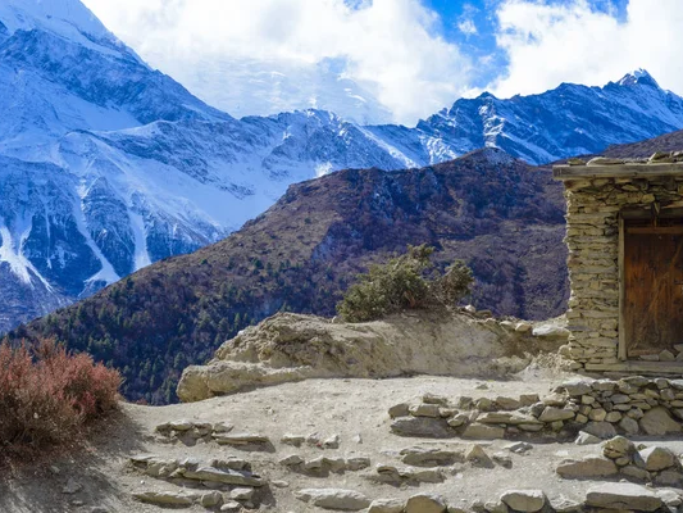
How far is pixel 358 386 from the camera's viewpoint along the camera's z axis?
9.78 m

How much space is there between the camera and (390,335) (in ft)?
38.5

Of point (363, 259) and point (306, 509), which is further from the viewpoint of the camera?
point (363, 259)

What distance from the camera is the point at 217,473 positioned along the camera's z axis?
21.9 feet

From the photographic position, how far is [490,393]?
8624mm

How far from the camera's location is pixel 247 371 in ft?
33.6

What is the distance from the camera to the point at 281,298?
127ft

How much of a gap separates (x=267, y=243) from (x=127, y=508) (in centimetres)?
3976

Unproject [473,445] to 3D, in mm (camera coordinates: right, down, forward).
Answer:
(1464, 2097, 6936)

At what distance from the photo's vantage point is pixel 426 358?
1165 centimetres

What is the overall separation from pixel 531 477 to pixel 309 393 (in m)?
3.92

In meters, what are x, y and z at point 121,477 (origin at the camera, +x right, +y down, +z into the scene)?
(-2.36, 2.37, 6.68)

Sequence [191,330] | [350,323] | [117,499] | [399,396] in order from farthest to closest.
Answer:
[191,330], [350,323], [399,396], [117,499]

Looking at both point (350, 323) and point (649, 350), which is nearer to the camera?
point (649, 350)

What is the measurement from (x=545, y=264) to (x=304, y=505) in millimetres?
33427

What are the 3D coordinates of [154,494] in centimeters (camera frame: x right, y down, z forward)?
(-191, 243, 637)

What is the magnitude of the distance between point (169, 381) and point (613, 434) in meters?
24.6

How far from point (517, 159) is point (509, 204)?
32.1 ft

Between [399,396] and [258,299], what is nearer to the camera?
[399,396]

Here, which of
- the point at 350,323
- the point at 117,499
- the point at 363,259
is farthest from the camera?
the point at 363,259

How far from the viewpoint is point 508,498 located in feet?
19.7

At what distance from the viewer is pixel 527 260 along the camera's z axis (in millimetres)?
38302

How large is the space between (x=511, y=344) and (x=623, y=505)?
21.0ft
